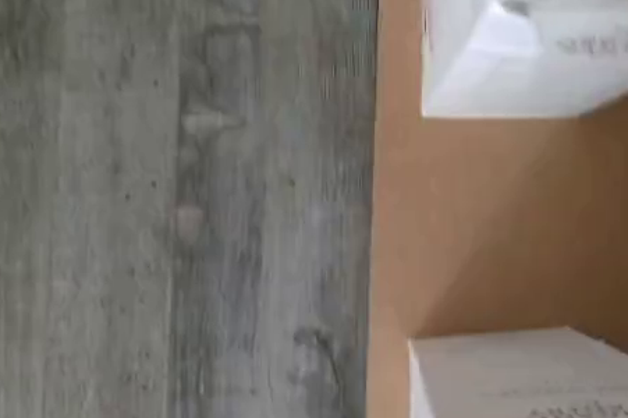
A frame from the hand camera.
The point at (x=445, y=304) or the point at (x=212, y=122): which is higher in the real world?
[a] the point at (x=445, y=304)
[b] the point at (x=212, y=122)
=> [a] the point at (x=445, y=304)
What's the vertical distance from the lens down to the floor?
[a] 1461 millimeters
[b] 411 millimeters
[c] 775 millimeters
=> [b] 411 millimeters
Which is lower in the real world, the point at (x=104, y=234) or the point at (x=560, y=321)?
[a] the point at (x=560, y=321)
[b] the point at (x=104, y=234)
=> [b] the point at (x=104, y=234)
